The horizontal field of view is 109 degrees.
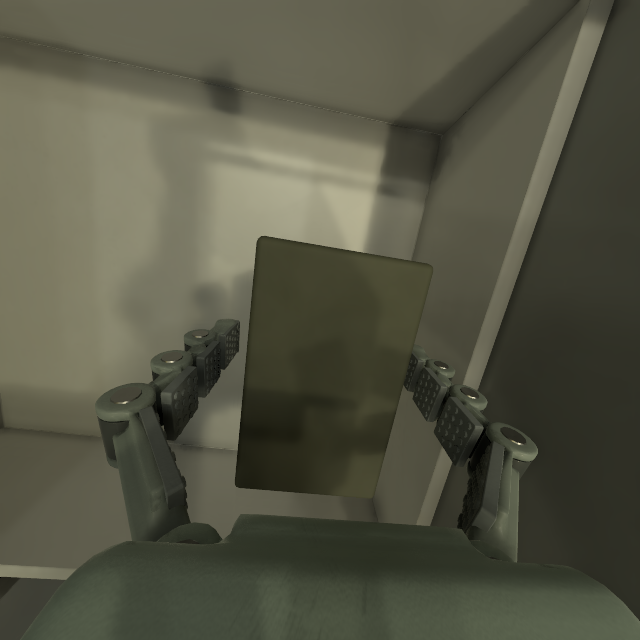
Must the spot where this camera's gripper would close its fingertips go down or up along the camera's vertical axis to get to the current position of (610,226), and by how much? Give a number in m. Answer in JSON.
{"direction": "up", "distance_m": 0.060}

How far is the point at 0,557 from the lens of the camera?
0.176 m

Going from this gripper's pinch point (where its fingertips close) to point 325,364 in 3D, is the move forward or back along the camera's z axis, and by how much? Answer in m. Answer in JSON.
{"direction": "back", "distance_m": 0.046}

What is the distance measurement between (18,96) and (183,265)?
7.81 inches

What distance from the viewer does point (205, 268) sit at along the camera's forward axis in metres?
0.253

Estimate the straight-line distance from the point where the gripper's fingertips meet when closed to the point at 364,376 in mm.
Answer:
48

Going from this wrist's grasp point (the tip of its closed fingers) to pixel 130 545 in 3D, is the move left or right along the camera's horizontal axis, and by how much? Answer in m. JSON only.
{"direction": "left", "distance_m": 0.028}

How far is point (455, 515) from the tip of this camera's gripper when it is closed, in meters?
0.151

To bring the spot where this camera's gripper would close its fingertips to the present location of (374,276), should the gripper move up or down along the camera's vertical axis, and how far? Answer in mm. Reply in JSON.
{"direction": "up", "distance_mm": 37}

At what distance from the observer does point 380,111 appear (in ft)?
0.704

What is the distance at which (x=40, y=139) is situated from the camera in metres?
0.219

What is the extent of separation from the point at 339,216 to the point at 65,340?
1.130ft

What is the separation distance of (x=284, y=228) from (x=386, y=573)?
258mm

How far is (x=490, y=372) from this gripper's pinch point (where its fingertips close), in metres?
0.111

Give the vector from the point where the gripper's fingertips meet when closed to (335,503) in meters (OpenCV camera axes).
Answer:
(0.017, 0.190, 0.111)

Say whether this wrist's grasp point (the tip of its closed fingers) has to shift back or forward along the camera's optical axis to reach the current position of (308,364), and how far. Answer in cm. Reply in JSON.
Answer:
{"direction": "back", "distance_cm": 4.6}

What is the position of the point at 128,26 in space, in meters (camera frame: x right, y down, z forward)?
(-0.143, -0.220, 0.171)

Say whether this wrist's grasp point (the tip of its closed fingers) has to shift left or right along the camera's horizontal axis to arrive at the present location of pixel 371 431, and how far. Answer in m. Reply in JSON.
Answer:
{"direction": "right", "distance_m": 0.025}

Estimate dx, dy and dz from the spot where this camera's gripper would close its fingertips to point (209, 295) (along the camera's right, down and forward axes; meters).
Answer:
(-0.127, -0.047, 0.111)

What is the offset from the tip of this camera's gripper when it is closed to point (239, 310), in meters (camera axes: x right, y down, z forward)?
(-0.094, -0.031, 0.117)
